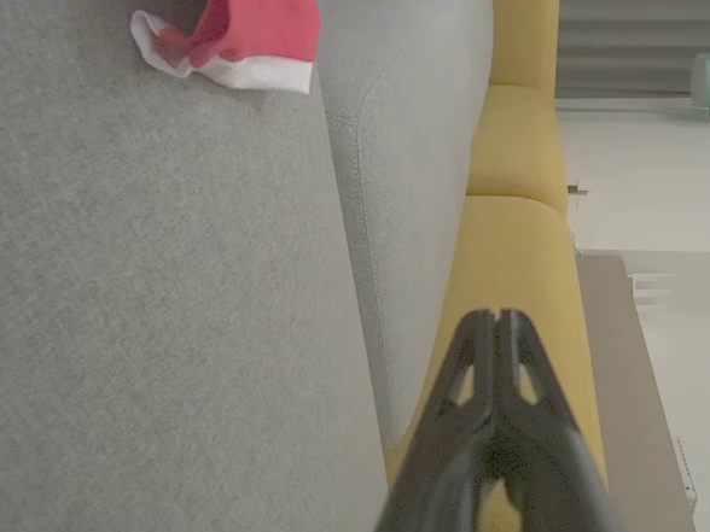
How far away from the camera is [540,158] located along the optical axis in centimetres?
195.0

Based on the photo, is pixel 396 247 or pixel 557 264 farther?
pixel 557 264

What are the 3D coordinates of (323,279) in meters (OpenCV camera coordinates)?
(-0.018, 0.008, 0.381)

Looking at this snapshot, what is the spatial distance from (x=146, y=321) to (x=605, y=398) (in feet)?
4.728

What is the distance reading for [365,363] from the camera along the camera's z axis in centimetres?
51.9

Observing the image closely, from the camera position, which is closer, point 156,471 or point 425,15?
point 156,471

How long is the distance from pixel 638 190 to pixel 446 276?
5.603ft

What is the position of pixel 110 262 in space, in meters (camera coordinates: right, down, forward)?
(-0.072, -0.001, 0.199)

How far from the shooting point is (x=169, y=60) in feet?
0.676

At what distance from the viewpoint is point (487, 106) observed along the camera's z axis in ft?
8.047

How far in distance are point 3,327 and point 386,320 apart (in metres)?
0.622

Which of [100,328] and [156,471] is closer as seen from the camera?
[100,328]

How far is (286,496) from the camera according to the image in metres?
0.321

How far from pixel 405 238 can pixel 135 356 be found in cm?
58.7

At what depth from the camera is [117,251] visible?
20.2 cm

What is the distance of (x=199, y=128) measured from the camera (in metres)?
0.244

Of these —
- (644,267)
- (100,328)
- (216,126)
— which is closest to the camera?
(100,328)

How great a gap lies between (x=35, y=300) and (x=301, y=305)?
0.180 meters

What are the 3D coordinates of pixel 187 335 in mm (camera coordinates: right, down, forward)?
(-60, 26, 238)

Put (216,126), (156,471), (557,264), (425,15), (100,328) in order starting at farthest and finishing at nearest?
(557,264), (425,15), (216,126), (156,471), (100,328)

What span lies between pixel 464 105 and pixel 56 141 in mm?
1300

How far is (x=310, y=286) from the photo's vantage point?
35.7cm

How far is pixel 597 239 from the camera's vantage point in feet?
6.958
